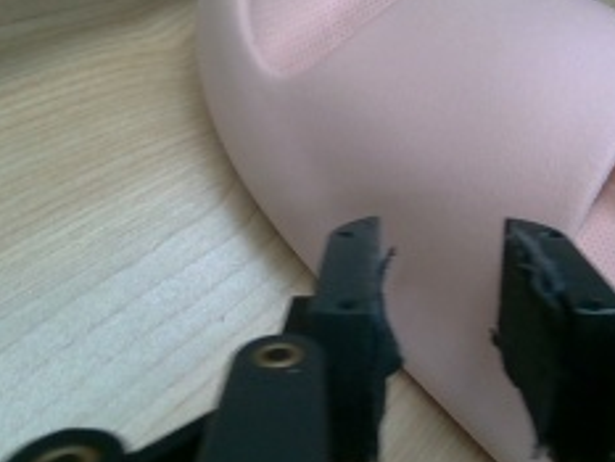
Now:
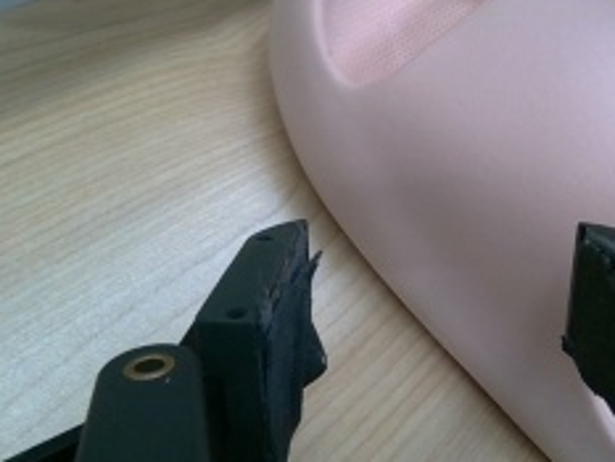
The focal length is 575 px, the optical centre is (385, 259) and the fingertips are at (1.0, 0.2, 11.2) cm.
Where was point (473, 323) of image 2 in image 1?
[415, 326]
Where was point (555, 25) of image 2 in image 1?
[490, 6]
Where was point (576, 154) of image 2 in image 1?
[511, 141]
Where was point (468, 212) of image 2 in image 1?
[401, 207]
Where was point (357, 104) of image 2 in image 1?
[284, 95]
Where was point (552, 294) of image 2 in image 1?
[487, 289]
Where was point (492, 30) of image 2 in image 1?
[424, 13]
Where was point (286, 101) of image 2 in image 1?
[214, 95]
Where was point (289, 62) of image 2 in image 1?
[215, 53]
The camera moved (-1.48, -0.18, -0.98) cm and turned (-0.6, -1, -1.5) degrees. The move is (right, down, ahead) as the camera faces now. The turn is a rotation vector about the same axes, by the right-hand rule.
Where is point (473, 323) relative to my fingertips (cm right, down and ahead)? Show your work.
Same point in image 1: (415, 326)
Lens distortion: small
With the camera's turn undone = (415, 326) rotated by (0.6, 1, 1.5) degrees = (423, 321)
Shift in x = 423 − 473 = -50 px
Pixels from centre = 423 − 385 = 38 px
Depth = (focal length × move right − pixels from centre × move ahead) ÷ shift = (575 × (-1.48) − 38 × (-0.98)) ÷ (-50) = (-851 − (-37.24)) ÷ (-50) = -813.76 ÷ (-50) = 16.3 cm
Right of the camera = (x − centre x) × depth ÷ focal length = (473 − 385) × 16.3 ÷ 575 = 2.5 cm
Down from the camera = (y − centre y) × depth ÷ focal length = (323 − 259) × 16.3 ÷ 575 = 1.8 cm
Offset = (right, down, depth) − fingertips = (2.5, 1.8, 16.3) − (1.0, 0.2, 11.2) = (1.5, 1.6, 5.1) cm
Between the fingers? no
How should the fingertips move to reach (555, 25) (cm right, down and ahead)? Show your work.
Same point in image 1: (490, 6)
Lens distortion: small
With the camera's turn undone = (490, 6) rotated by (0.6, 1, 1.5) degrees = (508, 1)
Shift in x = 508 − 555 = -47 px
Pixels from centre = 508 − 385 = 123 px
Depth = (focal length × move right − pixels from centre × move ahead) ÷ shift = (575 × (-1.48) − 123 × (-0.98)) ÷ (-47) = (-851 − (-120.54)) ÷ (-47) = -730.46 ÷ (-47) = 15.5 cm
Right of the camera = (x − centre x) × depth ÷ focal length = (555 − 385) × 15.5 ÷ 575 = 4.6 cm
Down from the camera = (y − centre y) × depth ÷ focal length = (25 − 259) × 15.5 ÷ 575 = -6.3 cm
Offset = (right, down, depth) − fingertips = (4.6, -6.3, 15.5) − (1.0, 0.2, 11.2) = (3.6, -6.5, 4.3) cm
Between the fingers? no
